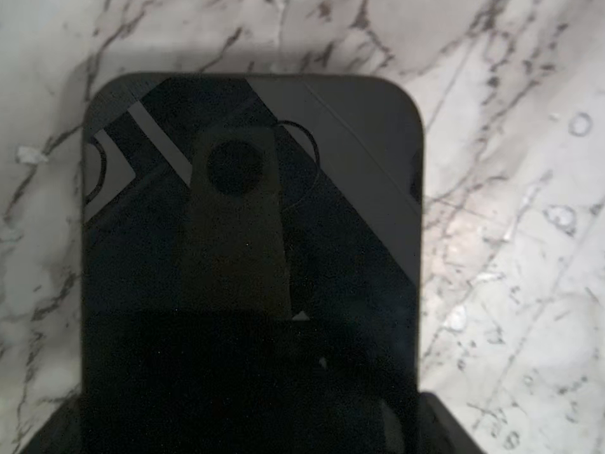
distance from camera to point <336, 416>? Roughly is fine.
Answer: approx. 10 cm
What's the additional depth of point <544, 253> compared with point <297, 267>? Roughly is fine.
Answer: approx. 3 cm
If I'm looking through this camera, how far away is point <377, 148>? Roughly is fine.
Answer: approx. 9 cm
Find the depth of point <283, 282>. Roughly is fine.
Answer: approx. 9 cm
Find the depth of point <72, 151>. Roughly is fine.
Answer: approx. 9 cm
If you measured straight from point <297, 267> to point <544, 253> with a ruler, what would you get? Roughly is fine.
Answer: approx. 7 cm
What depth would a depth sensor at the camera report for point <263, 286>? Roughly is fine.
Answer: approx. 9 cm
